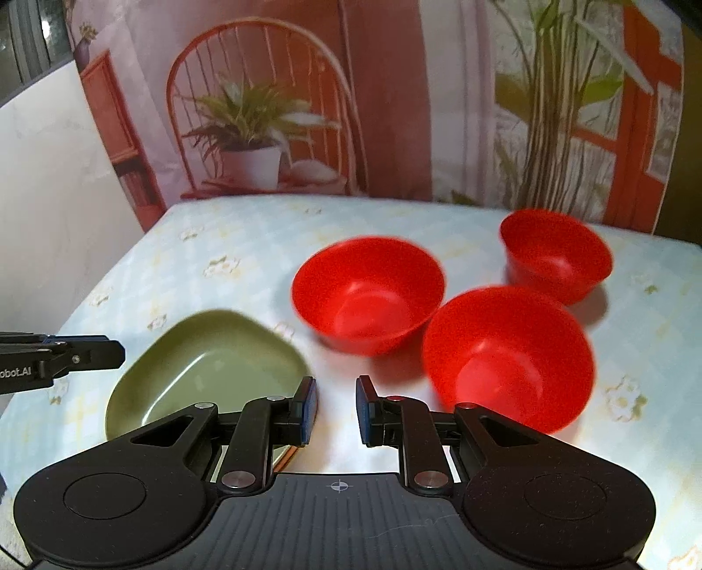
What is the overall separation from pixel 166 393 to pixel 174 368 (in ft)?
0.078

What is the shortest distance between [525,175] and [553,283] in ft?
0.879

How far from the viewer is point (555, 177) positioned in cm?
37.4

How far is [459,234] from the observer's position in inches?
14.05

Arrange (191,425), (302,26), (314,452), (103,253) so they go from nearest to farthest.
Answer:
(191,425)
(314,452)
(302,26)
(103,253)

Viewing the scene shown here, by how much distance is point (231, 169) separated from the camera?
60.2cm

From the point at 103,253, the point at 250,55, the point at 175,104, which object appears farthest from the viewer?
the point at 103,253

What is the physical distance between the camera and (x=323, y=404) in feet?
0.769

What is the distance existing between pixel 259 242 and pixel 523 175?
392 millimetres

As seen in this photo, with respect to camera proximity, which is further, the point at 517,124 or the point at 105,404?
the point at 517,124

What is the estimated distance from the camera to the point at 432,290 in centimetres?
24.9

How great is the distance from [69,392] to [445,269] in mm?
436

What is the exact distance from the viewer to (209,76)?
454mm

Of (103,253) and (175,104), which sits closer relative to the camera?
(175,104)

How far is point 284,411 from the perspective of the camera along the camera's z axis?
0.094 meters

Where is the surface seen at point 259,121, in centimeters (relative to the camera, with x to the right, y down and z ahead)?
(-13.1, -32.6, 49.9)

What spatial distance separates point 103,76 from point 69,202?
0.412 meters

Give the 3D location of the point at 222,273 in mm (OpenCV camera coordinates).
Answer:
(-134, -40, 375)

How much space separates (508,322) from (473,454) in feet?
0.609

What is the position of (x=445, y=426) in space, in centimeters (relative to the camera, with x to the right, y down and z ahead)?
(3.1, 3.3, 8.3)

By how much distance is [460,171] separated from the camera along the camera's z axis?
444 millimetres

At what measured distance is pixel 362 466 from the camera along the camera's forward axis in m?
0.196
